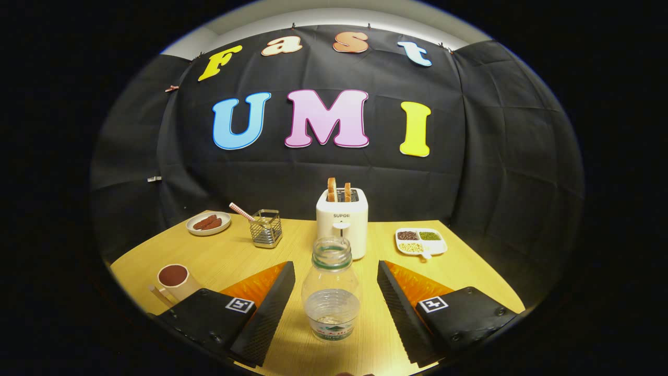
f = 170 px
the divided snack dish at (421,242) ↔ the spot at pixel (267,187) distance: 64 centimeters
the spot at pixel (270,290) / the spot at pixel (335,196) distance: 35 centimeters
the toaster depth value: 36 centimeters
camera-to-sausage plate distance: 52 centimeters
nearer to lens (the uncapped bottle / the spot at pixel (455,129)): the uncapped bottle
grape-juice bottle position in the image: no grape-juice bottle in this image
